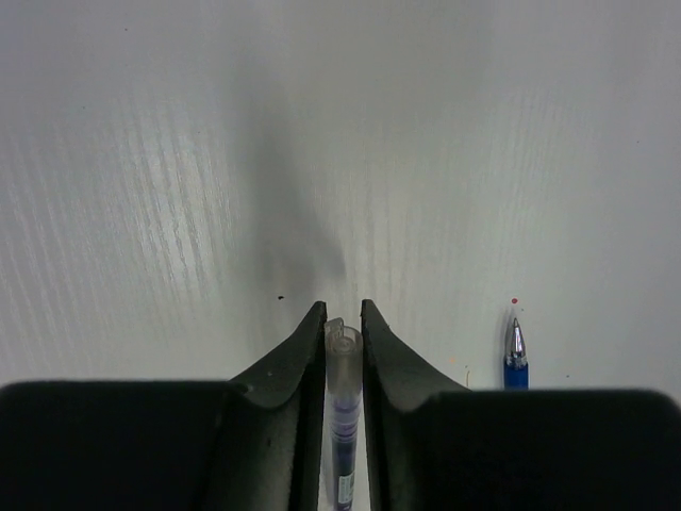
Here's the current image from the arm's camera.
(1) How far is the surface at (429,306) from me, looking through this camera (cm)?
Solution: Estimated at 17.8 cm.
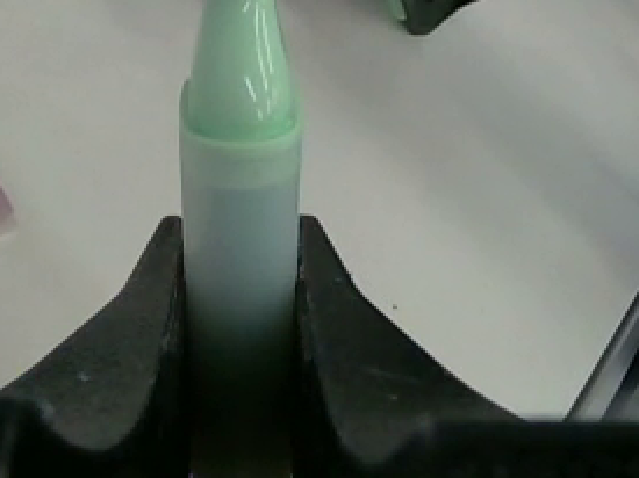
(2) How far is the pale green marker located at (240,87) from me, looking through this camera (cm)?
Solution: Estimated at 9.6 cm.
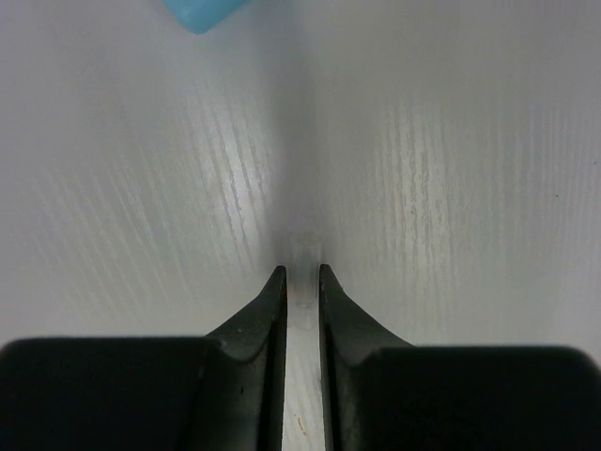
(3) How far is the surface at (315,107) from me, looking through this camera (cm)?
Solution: Estimated at 12.3 cm.
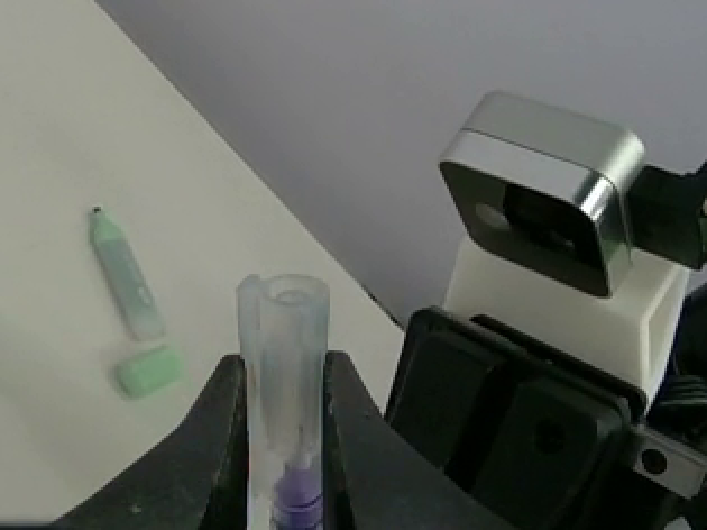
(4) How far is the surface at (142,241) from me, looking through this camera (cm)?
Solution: Estimated at 61.9 cm.
